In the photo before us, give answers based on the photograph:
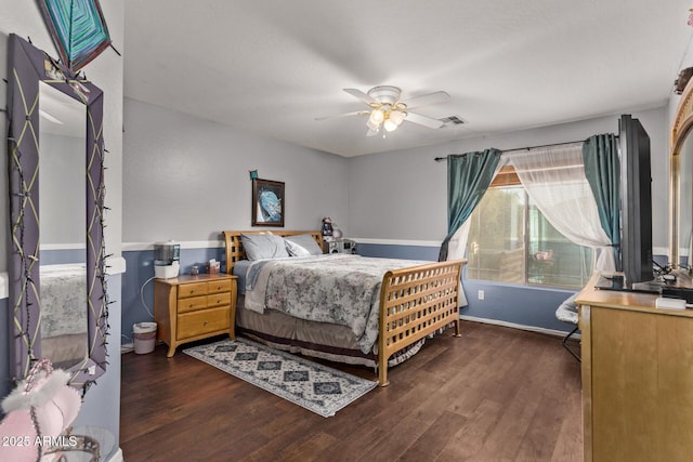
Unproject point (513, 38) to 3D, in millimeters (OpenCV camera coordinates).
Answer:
(1049, -1208, 2225)

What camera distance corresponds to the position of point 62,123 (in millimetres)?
1221

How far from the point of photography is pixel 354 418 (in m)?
2.19

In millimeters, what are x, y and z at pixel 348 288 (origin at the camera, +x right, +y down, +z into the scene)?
(13, 476, 2945)

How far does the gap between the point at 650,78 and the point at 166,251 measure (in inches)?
173

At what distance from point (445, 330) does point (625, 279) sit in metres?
2.60

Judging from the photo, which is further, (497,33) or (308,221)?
(308,221)

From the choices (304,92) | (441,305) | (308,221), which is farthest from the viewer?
(308,221)

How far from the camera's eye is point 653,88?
9.72 feet

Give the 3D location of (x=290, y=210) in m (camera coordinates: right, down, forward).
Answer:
(-0.78, -0.29, 4.97)

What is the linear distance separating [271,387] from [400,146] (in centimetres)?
369

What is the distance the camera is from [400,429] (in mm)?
2084

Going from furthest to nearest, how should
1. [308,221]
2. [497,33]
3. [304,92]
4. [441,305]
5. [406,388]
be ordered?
[308,221]
[441,305]
[304,92]
[406,388]
[497,33]

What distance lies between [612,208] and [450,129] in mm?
1854

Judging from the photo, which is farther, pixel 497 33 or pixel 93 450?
pixel 497 33

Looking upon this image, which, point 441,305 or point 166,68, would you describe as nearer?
point 166,68

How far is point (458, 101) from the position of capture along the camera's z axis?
3301mm

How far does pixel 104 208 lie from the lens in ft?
4.99

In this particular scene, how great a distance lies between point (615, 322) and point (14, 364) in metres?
2.03

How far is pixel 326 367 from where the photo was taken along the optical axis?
2975mm

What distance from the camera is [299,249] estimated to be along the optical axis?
4.47 meters

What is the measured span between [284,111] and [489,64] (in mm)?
1990

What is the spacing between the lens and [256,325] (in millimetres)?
3602
